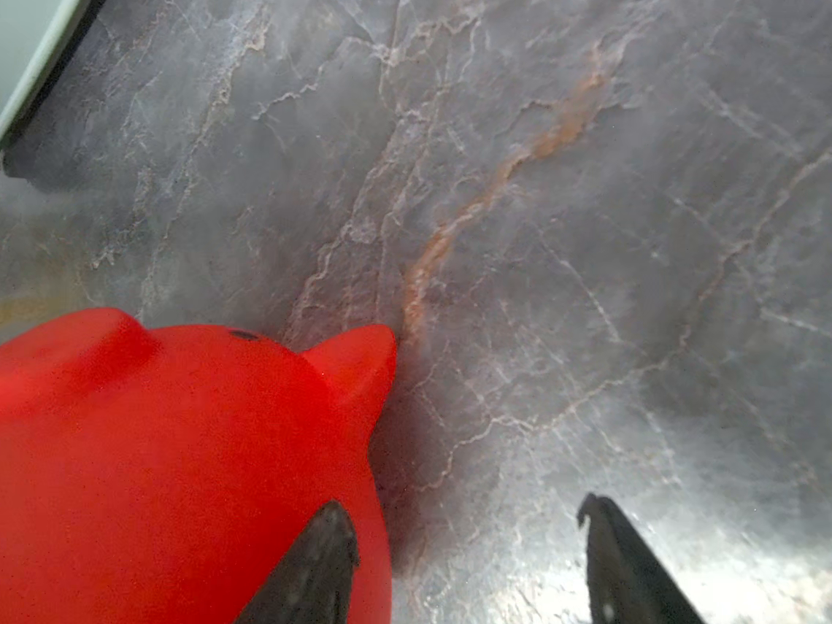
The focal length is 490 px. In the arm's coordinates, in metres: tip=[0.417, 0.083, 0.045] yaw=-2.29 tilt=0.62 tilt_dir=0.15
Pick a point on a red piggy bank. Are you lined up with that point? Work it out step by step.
Red piggy bank: pixel (63, 545)
Where the gripper would land if it went straight down: (533, 447)
Offset right in the picture ≈ -0.058 m
Offset up in the picture ≈ 0.001 m
Picture right, in the arm's axes = (cos(yaw), sin(yaw)) = (cos(-2.29), sin(-2.29)) = (-0.659, -0.752)
Picture up, in the arm's axes = (-sin(yaw), cos(yaw)) = (0.752, -0.659)
Move = offset right × picture right + offset up × picture up = -0.058 × (-0.659, -0.752) + 0.001 × (0.752, -0.659) = (0.039, 0.043) m
Target = tip + move = (0.417, 0.083) + (0.039, 0.043) = (0.456, 0.126) m
Length of the move = √(0.039² + 0.043²) = 0.058 m
Lined up (within 0.02 m)? 0.058 ≥ 0.02, so no
